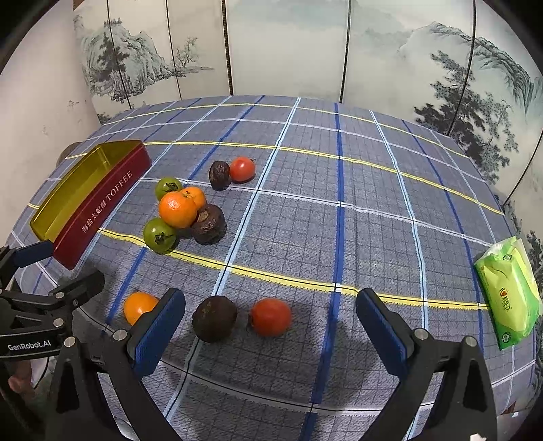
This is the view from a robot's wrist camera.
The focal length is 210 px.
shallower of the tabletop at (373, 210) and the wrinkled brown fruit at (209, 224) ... The wrinkled brown fruit.
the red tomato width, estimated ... 3.2 cm.
